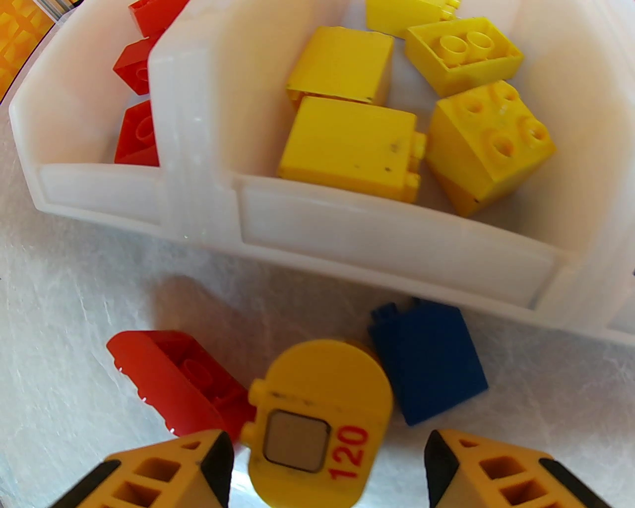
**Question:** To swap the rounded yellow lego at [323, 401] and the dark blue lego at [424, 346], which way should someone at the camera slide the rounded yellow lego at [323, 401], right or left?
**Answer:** right

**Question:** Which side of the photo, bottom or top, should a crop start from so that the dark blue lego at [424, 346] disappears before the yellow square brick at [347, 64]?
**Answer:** bottom

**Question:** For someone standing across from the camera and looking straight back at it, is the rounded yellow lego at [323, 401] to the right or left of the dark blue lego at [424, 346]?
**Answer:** right

